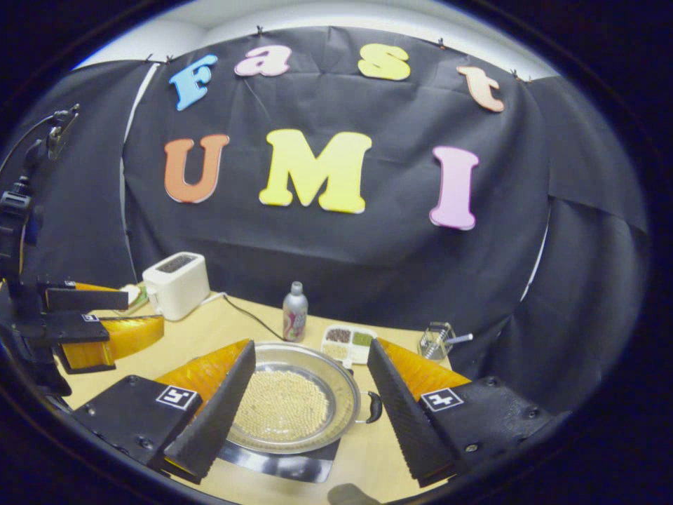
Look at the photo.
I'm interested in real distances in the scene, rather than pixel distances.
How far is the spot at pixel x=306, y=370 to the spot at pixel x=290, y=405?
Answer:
9.3 centimeters
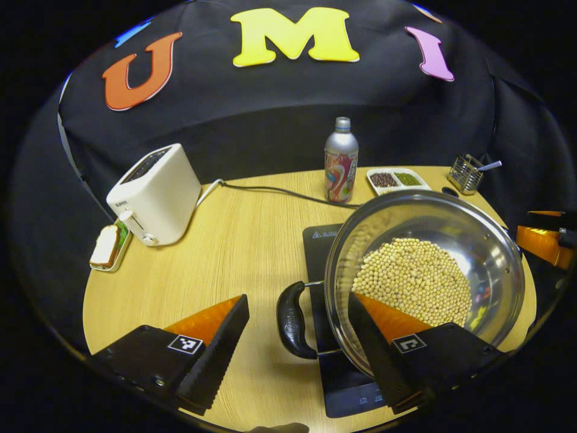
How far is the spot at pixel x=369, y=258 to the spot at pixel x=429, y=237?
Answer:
9.2 centimeters
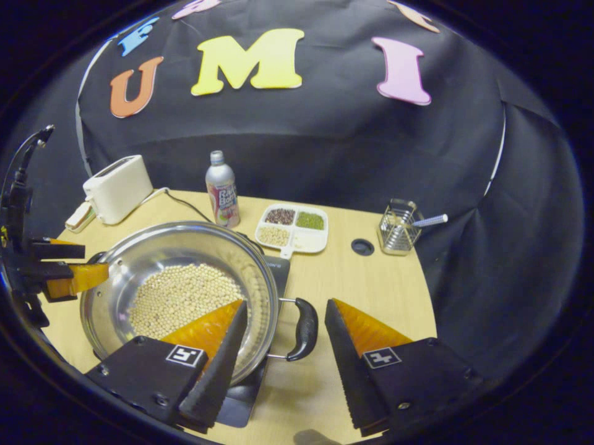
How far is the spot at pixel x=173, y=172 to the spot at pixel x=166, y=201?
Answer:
16.0 centimeters
